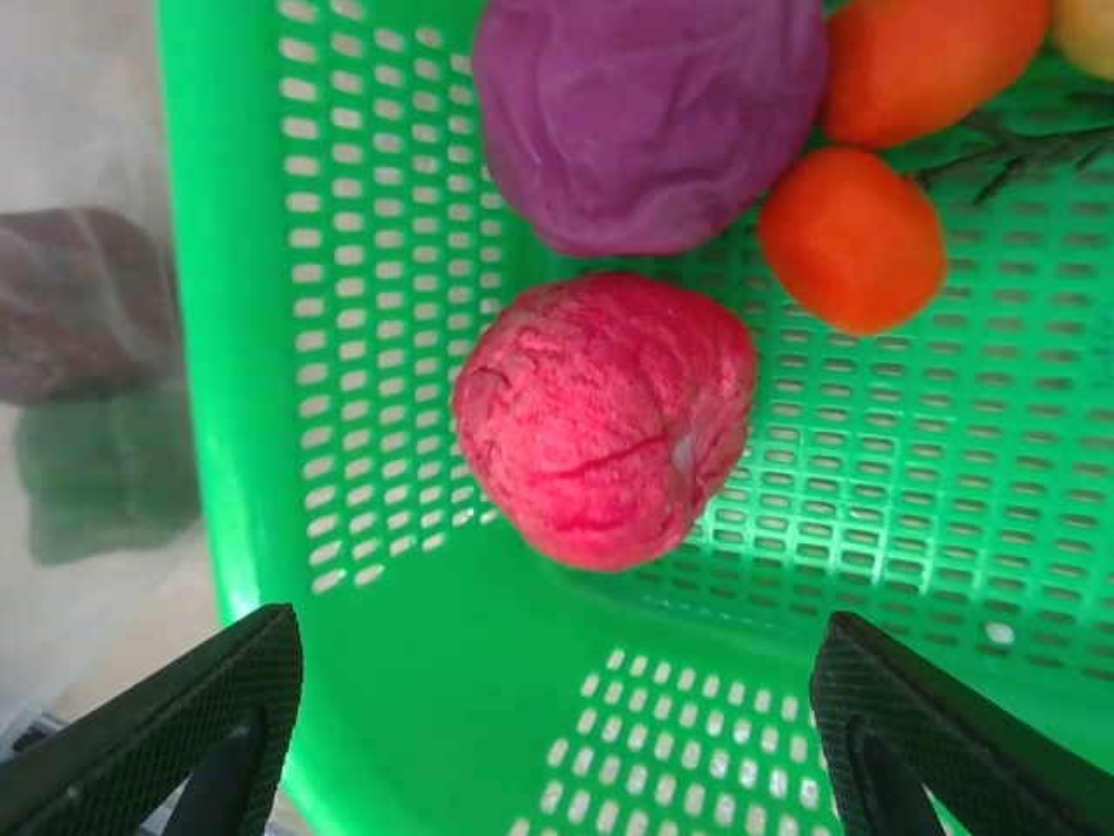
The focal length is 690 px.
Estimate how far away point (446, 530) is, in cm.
19.5
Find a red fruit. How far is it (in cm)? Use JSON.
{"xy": [608, 420], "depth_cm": 13.4}
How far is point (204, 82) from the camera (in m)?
0.123
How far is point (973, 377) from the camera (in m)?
0.167
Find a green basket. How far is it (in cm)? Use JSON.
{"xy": [228, 262], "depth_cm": 13.1}
